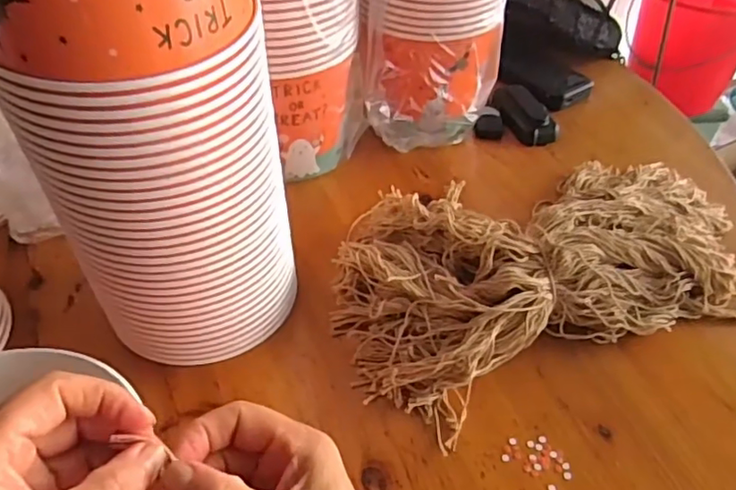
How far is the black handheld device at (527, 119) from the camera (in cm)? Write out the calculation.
Edge pixels: (497, 85), (549, 144)
True span ≈ 9.9 cm
Span in the image = √((549 - 497)² + (144 - 85)²) = 79 px
Focal length ≈ 580 px
Distance = focal length × true span / span in the image = 580 × 9.9 / 79 = 72.7 cm
